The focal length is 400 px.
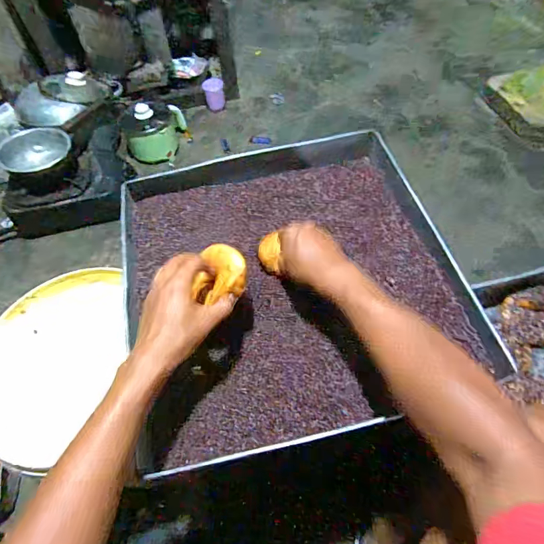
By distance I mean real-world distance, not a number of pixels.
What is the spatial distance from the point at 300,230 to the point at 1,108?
1591 mm

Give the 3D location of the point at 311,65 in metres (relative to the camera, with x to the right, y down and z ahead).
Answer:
(0.171, -0.903, 1.756)

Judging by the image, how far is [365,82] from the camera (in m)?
1.660

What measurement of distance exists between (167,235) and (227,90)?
1.186 m

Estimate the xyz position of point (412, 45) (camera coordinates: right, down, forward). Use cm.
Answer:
(73.3, -118.1, 210.0)

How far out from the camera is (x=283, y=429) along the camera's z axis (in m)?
0.487

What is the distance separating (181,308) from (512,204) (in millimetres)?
1278

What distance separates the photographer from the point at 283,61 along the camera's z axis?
180.5 cm

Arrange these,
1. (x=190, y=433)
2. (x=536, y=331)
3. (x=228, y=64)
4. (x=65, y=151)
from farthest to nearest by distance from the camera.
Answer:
(x=228, y=64)
(x=65, y=151)
(x=536, y=331)
(x=190, y=433)

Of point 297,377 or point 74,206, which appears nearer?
point 297,377

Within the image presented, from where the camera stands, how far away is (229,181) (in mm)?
731

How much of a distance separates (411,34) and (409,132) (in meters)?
0.932

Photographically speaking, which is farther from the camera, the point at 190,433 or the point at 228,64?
the point at 228,64

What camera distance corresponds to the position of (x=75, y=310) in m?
0.696

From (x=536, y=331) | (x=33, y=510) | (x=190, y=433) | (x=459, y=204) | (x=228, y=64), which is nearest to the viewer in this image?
(x=33, y=510)

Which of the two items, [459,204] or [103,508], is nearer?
[103,508]

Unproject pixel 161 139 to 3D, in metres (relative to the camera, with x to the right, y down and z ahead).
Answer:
(-0.388, -0.463, 1.408)

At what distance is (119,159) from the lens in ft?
4.438

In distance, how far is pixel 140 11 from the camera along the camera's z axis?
57.75 inches

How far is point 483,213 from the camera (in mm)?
1415

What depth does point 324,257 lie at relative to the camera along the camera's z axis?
48.4cm

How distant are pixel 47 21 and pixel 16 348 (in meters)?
1.314

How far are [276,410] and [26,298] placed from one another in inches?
17.78
